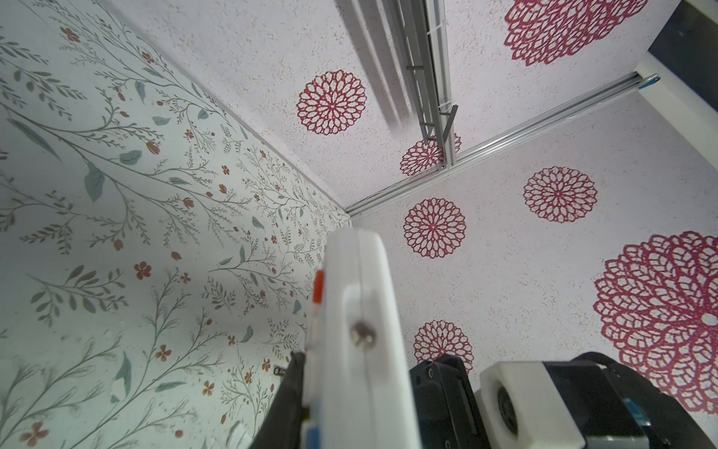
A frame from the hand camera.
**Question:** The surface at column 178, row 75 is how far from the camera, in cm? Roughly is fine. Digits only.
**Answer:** 41

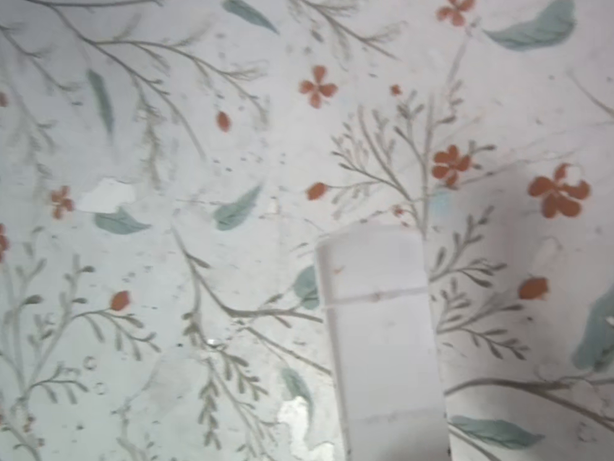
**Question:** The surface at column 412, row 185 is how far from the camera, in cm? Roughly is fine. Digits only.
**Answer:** 14

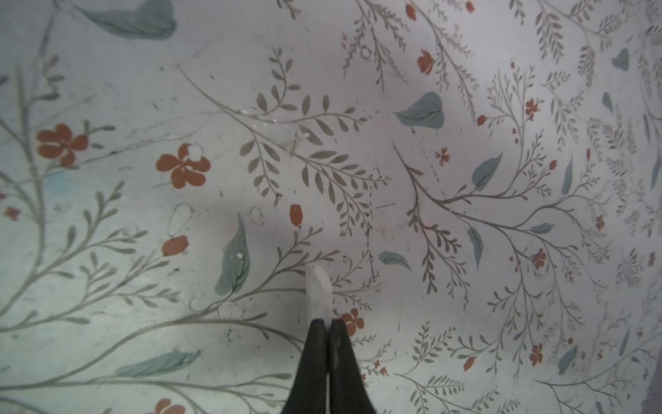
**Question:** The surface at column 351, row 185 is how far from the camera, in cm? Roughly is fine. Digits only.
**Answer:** 12

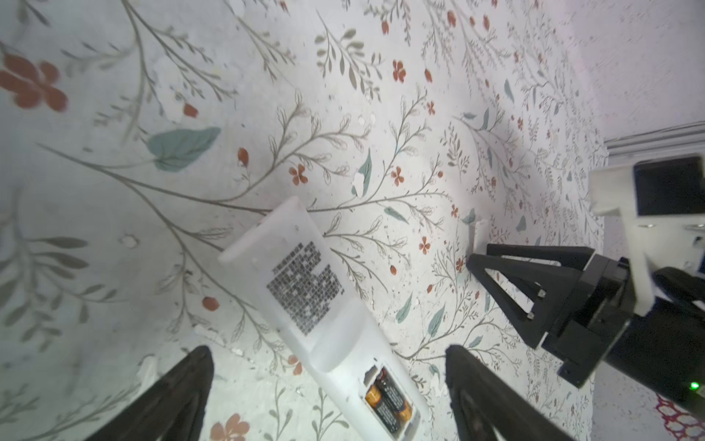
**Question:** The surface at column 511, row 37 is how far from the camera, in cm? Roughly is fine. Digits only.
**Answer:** 32

